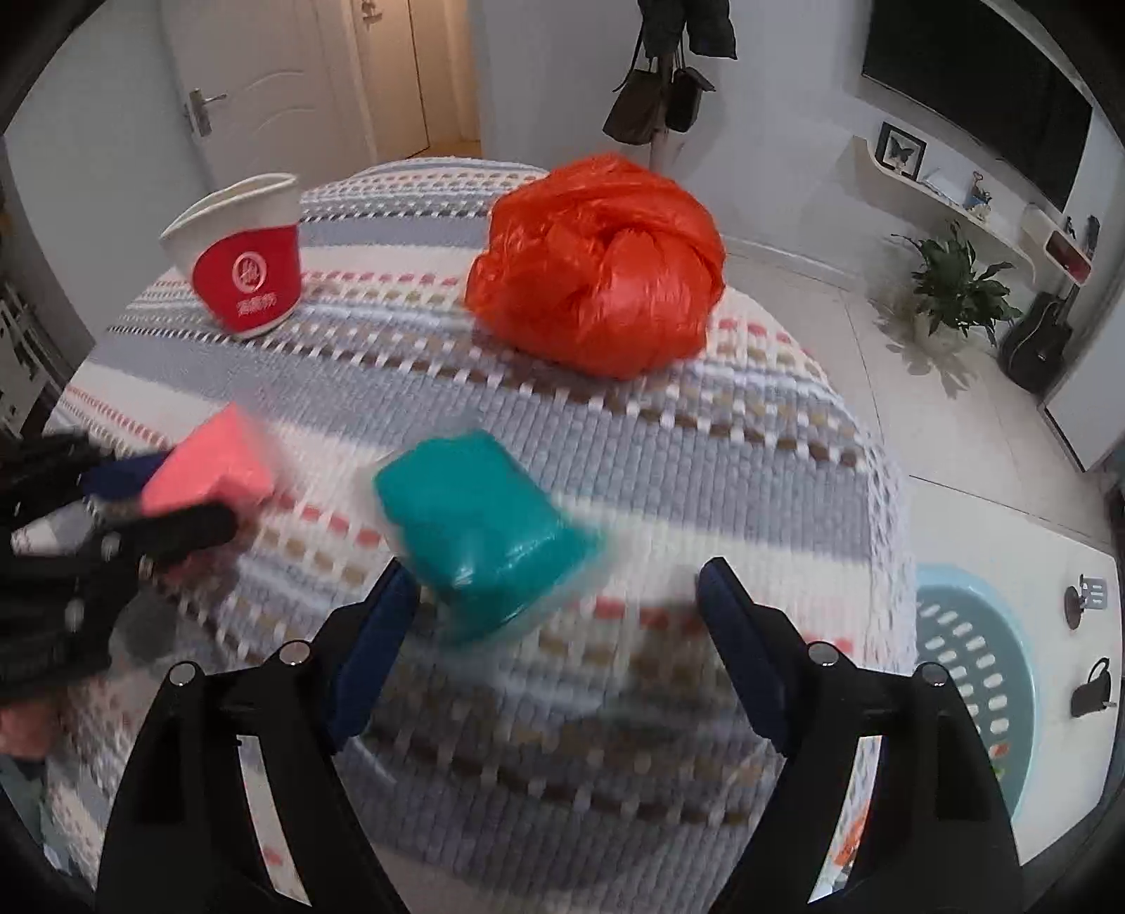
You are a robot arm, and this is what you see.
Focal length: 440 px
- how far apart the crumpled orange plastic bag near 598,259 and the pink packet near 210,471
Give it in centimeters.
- Roughly 14.7 cm in a straight line.
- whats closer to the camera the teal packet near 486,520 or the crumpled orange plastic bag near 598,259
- That's the teal packet.
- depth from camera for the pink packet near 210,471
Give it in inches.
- 4.3 in from the camera.
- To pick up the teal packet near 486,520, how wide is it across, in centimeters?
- I'd say 4.0 cm.
